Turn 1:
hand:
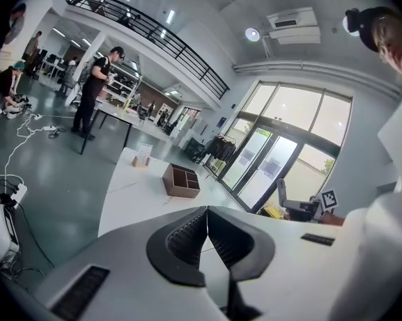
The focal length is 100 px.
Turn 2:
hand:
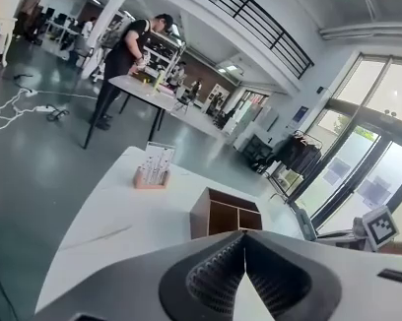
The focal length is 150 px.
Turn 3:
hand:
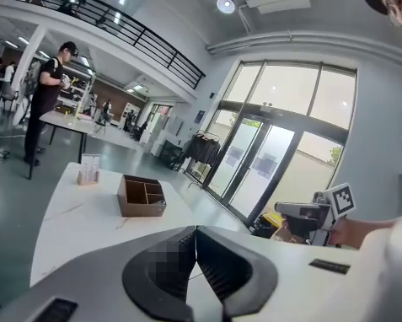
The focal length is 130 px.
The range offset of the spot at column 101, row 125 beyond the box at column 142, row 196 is 399 cm.
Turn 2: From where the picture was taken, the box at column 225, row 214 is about 42 cm away.
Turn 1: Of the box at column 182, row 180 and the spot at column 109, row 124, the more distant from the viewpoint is the spot at column 109, row 124.
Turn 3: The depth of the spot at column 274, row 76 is 303 cm.
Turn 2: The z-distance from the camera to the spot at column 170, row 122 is 359 cm.
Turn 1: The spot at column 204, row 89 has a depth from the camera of 367 cm.
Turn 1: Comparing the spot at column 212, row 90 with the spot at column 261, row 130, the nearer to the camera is the spot at column 261, row 130.
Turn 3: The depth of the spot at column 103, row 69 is 412 cm.
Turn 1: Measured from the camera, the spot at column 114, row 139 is 206 cm away.
